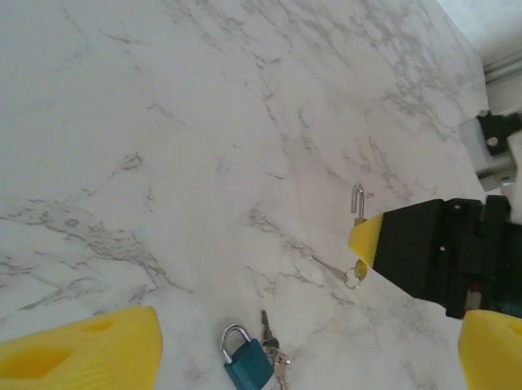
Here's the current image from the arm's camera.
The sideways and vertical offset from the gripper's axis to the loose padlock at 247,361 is 37mm left and 114mm down.
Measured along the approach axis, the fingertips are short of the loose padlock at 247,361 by 81mm.
